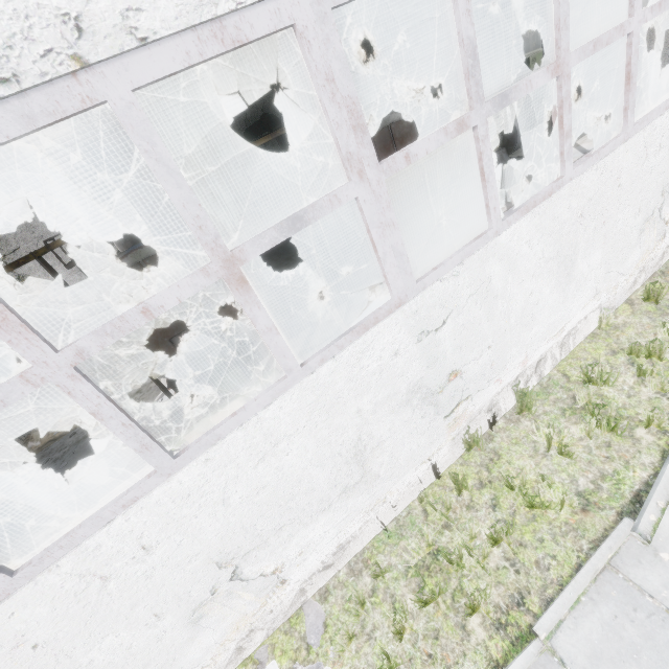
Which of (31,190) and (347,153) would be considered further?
(31,190)

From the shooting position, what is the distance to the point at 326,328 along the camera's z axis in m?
8.96

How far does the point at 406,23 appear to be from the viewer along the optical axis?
65.1ft

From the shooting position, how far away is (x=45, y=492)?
776cm

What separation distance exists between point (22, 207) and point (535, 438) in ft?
68.7

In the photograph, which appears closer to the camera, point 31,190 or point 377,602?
point 377,602

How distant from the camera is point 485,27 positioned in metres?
9.79

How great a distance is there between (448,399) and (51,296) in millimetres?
19781

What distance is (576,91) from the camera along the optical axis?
529 inches

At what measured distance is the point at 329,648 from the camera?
368 cm

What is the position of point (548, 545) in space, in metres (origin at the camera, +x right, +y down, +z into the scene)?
(2.32, 2.28, 3.63)

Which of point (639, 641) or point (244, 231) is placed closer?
point (639, 641)

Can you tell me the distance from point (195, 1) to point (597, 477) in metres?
5.67

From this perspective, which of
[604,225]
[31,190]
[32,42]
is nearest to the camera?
[32,42]

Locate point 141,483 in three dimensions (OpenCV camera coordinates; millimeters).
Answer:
(-1552, 1199, 2691)

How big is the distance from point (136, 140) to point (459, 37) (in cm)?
278

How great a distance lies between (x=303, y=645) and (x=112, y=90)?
534 cm

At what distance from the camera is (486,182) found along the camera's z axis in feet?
11.4

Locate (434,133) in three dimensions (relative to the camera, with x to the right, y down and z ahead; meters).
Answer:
(0.89, -1.80, 2.99)

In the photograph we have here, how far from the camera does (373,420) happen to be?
146 inches

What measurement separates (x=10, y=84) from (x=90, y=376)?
1703 millimetres

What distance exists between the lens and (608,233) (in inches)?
192

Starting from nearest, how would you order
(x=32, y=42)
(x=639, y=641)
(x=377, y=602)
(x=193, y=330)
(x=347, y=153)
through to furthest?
1. (x=32, y=42)
2. (x=347, y=153)
3. (x=639, y=641)
4. (x=377, y=602)
5. (x=193, y=330)
